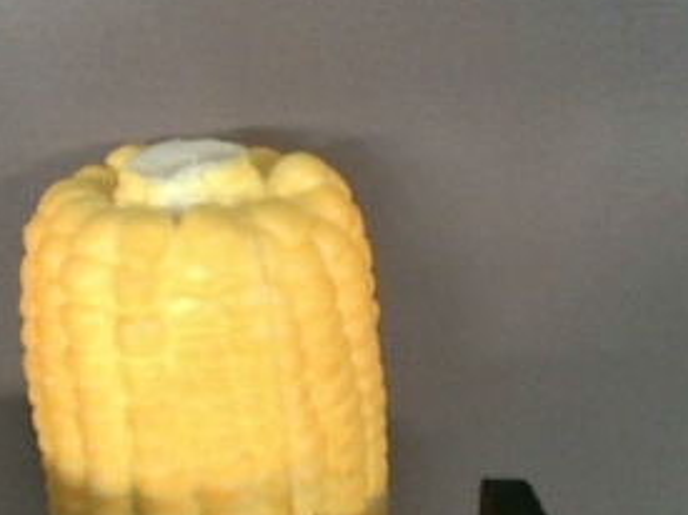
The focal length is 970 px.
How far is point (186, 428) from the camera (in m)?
0.123
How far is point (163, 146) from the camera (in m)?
0.140
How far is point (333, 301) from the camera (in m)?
0.129
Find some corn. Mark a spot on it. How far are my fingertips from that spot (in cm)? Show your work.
Where the fingertips would meet: at (202, 501), depth: about 16.4 cm
Corn: at (206, 421), depth: about 12.3 cm
Forward = object depth - fingertip depth = 12.3 - 16.4 = -4.1 cm
Right of the fingertips: about 0.3 cm
Down from the fingertips: about -2.5 cm
Distance = sqrt(forward^2 + right^2 + down^2) = sqrt((-4.1)^2 + 0.3^2 + (-2.5)^2) = 4.8 cm
